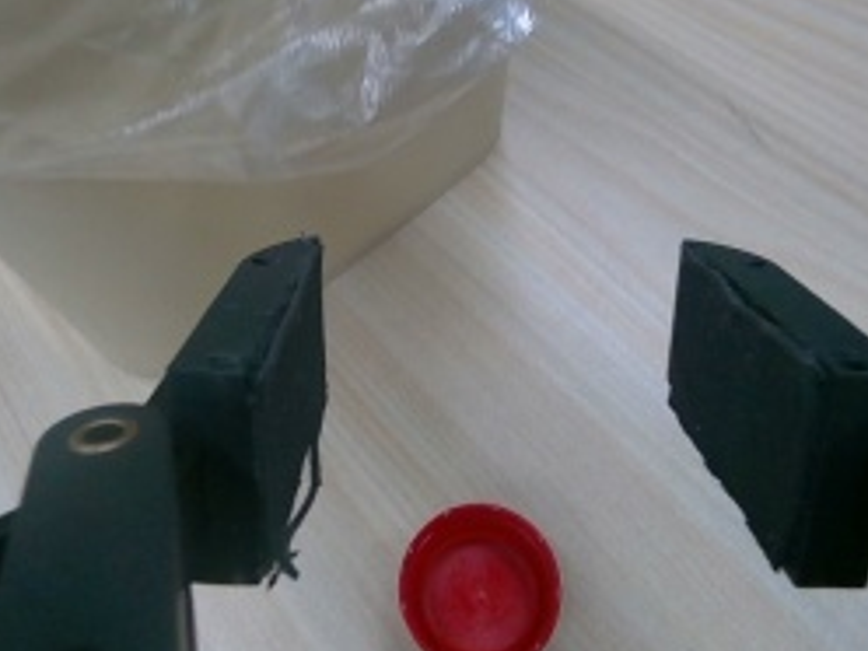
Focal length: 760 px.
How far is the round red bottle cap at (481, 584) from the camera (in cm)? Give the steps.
Actual size ≈ 3.2 cm
Opposite edges: (400, 584), (558, 584)
Apparent size = 558 − 400 = 158 px
Distance from the camera = focal length × actual size / apparent size = 760 × 3.2 / 158 = 15.4 cm
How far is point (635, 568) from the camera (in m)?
0.164
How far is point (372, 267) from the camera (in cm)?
21.2
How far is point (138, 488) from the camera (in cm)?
6.1
